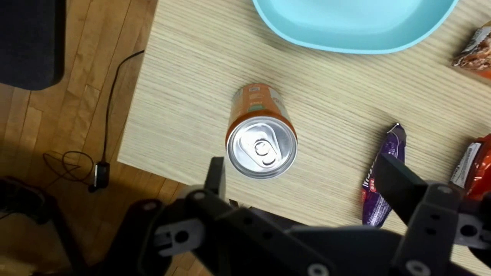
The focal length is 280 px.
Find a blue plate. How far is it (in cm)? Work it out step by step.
Location: (353, 24)
Endpoints: (268, 27), (439, 27)
Span in pixels = 439 − 268 = 171 px
Physical span ≈ 15.6 cm
Distance from the camera = focal length × physical span / span in pixels = 280 × 15.6 / 171 = 25.5 cm
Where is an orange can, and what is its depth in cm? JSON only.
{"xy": [261, 145], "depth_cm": 21.1}
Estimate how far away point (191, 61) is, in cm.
29.0
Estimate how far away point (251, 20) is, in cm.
27.5
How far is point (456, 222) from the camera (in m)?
0.092
